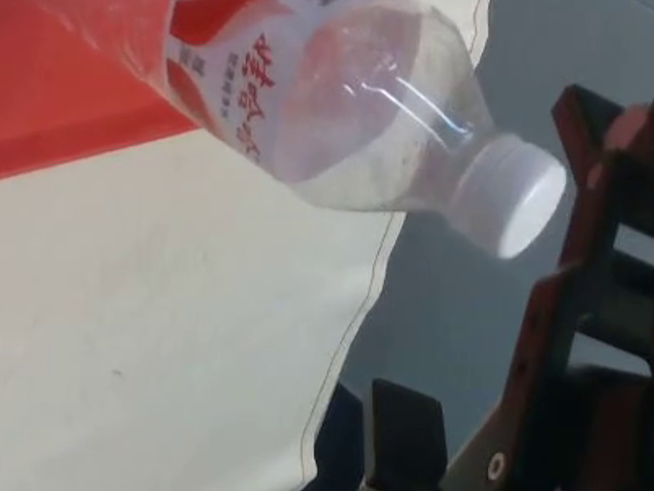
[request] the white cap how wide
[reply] 29 mm
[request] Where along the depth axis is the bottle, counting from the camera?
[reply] 277 mm
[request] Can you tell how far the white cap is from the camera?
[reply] 272 mm
